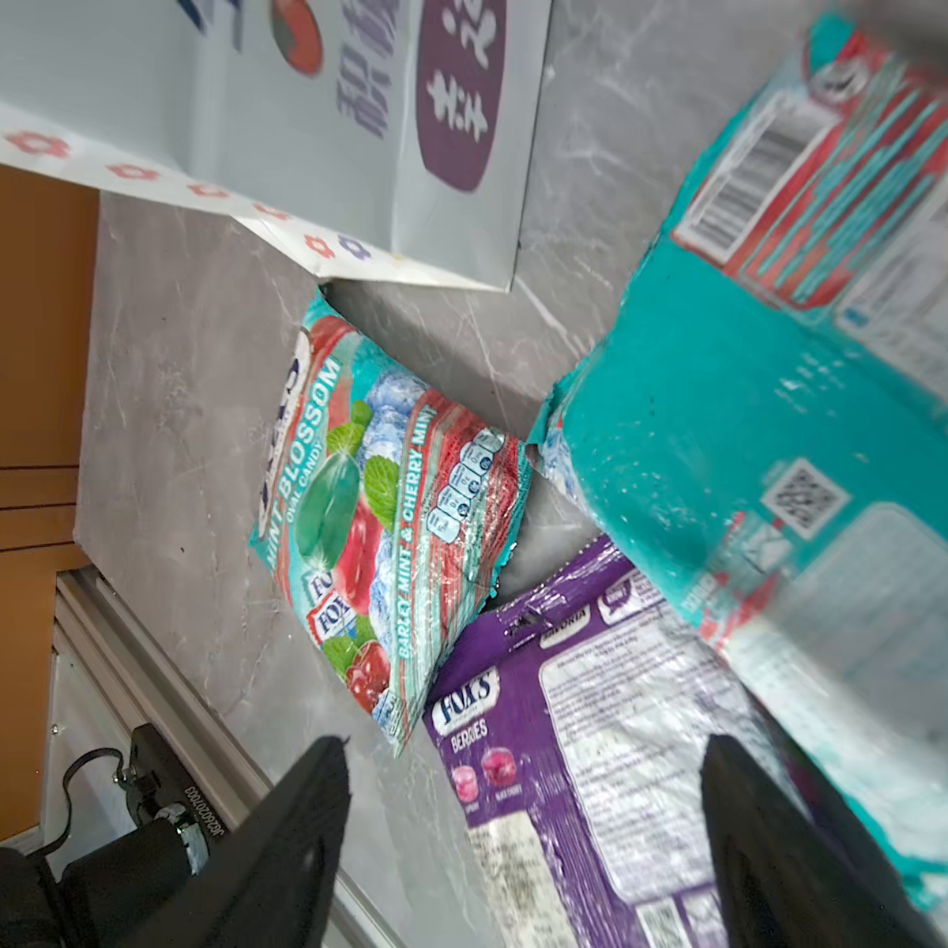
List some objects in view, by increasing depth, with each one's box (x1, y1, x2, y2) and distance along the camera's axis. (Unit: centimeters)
purple candy bag: [426, 538, 785, 948], 16.1 cm
teal candy bag: [250, 296, 531, 750], 19.4 cm

